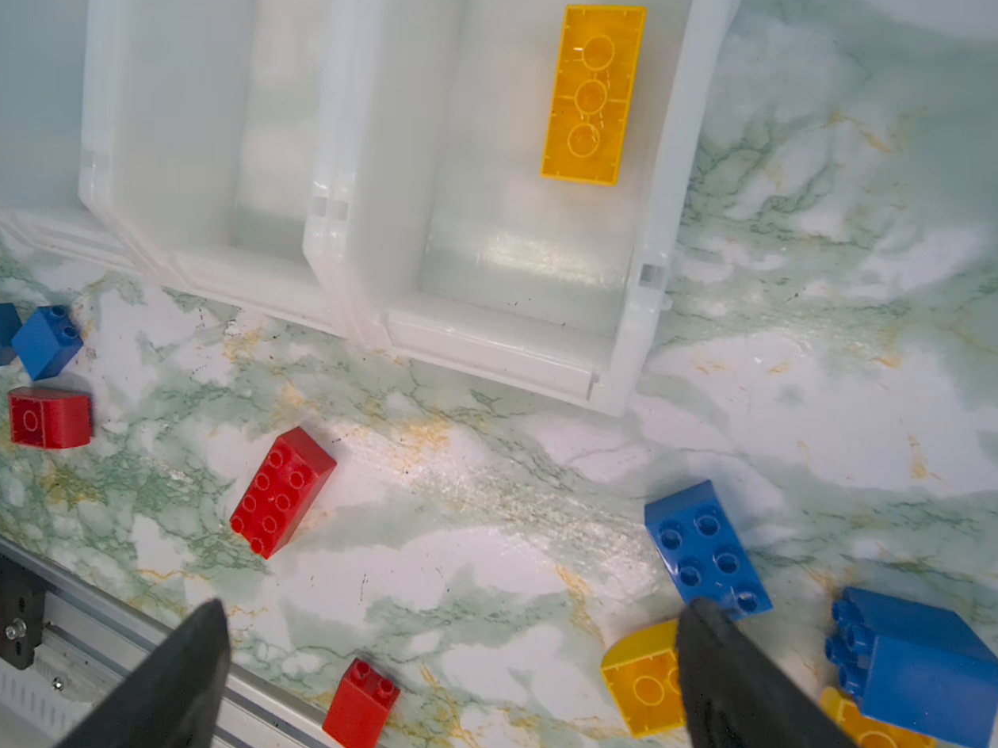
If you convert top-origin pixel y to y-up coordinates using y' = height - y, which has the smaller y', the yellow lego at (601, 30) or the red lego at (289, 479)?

The red lego.

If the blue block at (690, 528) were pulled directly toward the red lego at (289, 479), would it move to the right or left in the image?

Left.

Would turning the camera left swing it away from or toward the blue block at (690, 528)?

Away from.

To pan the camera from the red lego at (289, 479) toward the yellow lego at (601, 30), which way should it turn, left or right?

Right.

